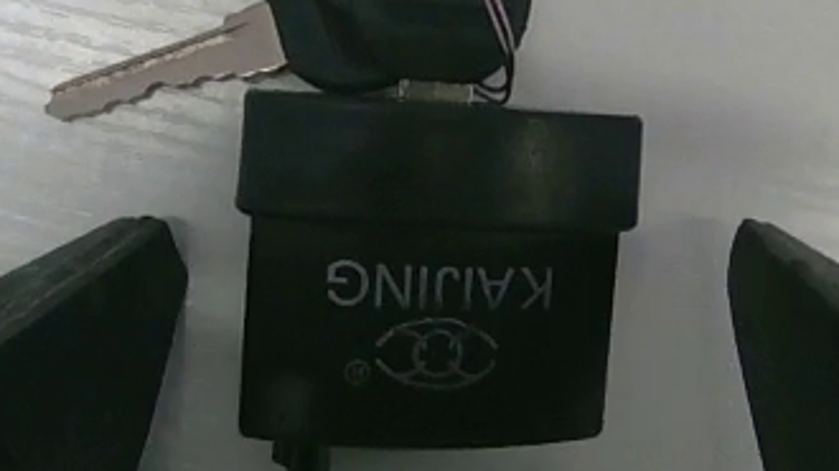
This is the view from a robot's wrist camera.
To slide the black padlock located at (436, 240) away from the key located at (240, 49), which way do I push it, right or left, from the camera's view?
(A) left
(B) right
B
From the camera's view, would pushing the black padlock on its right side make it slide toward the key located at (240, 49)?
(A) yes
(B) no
A
